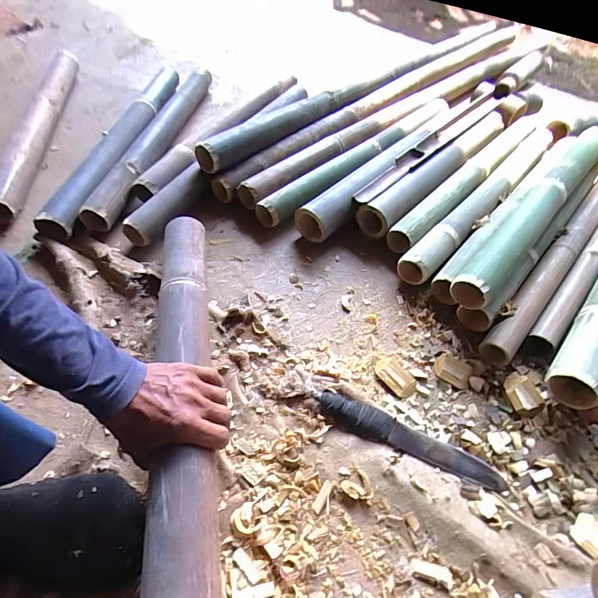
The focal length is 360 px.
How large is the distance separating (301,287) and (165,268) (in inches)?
9.10

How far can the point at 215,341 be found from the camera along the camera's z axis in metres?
0.56

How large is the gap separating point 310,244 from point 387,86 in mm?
615

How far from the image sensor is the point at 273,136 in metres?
0.77

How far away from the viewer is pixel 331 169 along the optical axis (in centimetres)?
77.1

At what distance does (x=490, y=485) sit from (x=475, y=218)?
476 mm

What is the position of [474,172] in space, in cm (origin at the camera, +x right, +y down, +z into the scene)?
(39.2, -28.1, 80.0)

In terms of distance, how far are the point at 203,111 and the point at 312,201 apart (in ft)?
1.60

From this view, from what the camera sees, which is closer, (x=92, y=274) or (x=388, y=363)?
(x=388, y=363)

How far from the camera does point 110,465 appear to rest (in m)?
0.45

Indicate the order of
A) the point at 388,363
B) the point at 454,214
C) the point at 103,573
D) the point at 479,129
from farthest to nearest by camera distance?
the point at 479,129 > the point at 454,214 > the point at 388,363 > the point at 103,573

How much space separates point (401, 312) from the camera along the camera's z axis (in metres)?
0.63

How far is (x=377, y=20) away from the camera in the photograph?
2.19 metres

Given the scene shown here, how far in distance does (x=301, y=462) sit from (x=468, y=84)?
46.98 inches

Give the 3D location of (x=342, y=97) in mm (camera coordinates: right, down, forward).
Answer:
(109, -508, 906)

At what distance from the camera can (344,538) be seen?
423mm

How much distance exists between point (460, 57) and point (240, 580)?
1.53 metres

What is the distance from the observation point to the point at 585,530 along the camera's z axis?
0.44 m

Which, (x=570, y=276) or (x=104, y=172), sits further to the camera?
(x=104, y=172)

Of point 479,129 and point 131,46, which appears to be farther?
point 131,46

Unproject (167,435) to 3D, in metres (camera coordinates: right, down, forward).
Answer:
(-0.136, 0.142, 0.371)

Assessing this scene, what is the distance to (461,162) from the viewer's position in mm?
819

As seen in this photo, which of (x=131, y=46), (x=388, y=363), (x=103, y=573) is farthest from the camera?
(x=131, y=46)
